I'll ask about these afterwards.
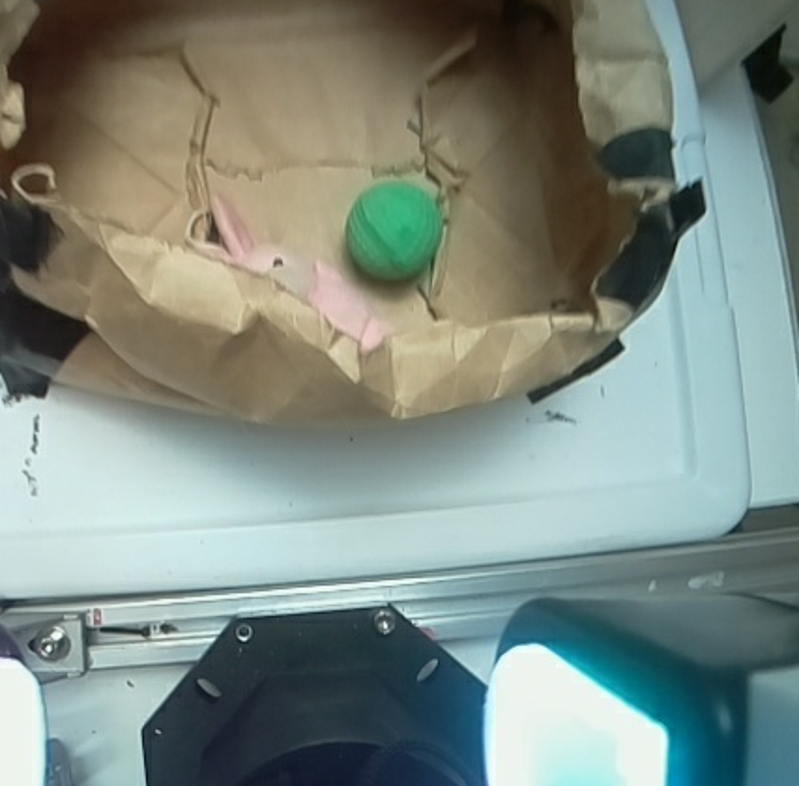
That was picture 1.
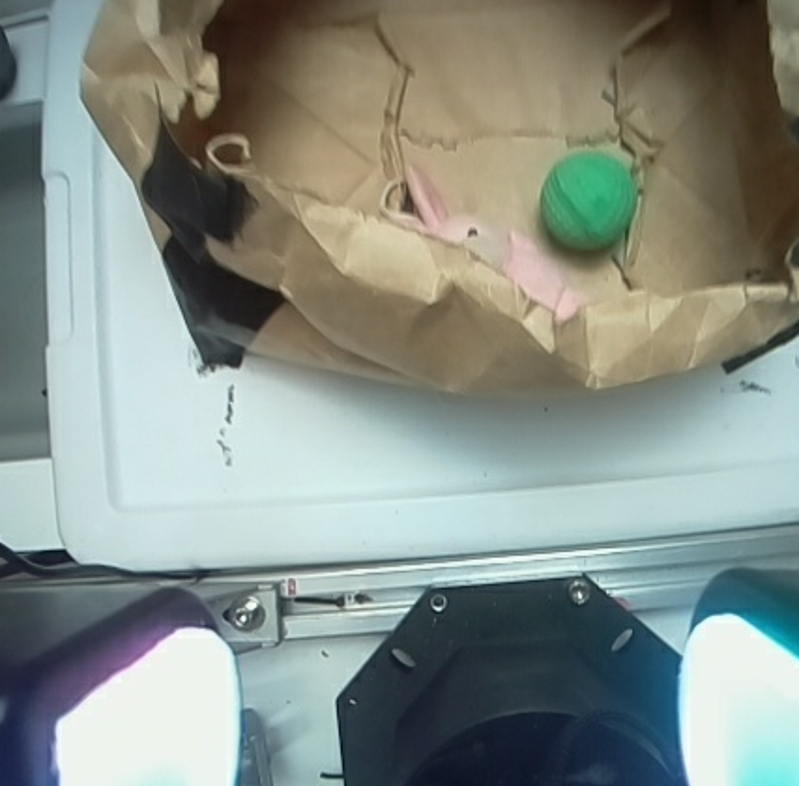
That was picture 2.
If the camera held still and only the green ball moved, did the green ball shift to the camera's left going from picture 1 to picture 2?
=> No
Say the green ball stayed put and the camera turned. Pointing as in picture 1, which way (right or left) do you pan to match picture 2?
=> Left
